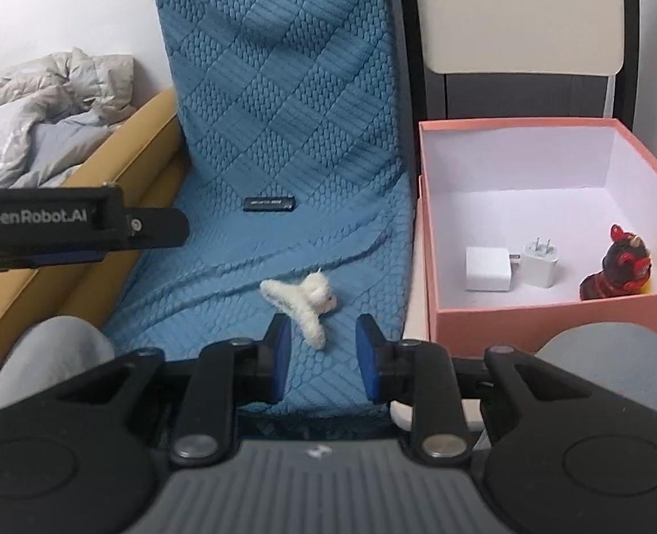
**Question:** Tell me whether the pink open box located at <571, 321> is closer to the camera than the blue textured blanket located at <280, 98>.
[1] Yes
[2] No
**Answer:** [1]

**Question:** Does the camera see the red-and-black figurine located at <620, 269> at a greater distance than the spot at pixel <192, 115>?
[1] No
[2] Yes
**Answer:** [1]

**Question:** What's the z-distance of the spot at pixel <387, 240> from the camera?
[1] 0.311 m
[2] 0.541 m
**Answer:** [2]

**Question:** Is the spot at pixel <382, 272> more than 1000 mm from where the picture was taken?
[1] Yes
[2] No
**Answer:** [2]

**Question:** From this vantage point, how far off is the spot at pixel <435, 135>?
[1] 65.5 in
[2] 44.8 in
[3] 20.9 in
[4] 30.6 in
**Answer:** [3]

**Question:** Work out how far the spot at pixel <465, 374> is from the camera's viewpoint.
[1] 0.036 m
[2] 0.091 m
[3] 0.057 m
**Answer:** [2]

